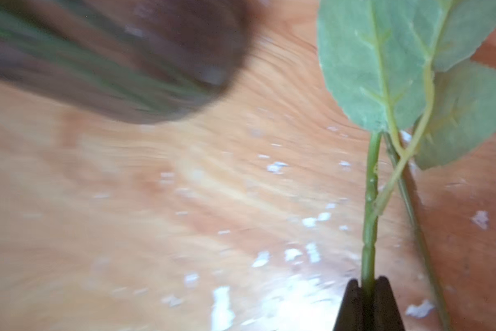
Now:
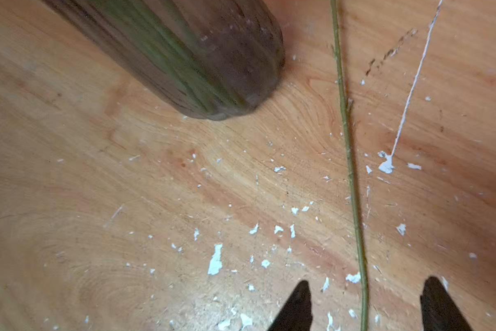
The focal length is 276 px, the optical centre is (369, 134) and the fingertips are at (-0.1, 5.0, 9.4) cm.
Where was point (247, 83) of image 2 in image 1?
[201, 58]
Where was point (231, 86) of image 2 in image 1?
[180, 69]
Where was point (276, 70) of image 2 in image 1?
[238, 26]
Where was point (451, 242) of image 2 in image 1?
out of view
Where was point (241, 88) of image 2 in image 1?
[194, 66]
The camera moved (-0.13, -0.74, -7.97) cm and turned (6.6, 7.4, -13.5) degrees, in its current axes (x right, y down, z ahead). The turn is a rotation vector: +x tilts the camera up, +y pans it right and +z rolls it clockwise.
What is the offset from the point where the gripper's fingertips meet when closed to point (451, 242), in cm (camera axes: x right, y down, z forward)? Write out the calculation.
In image 1: out of view, so can't triangulate
Estimated depth ≈ 19.2 cm
Right of the camera ≈ 5.7 cm
Down from the camera ≈ 7.1 cm
Offset = (right, down, depth) - fingertips = (5.7, 7.1, 19.2) - (-0.1, 5.0, 9.4) = (5.8, 2.1, 9.8) cm
Between the fingers? no
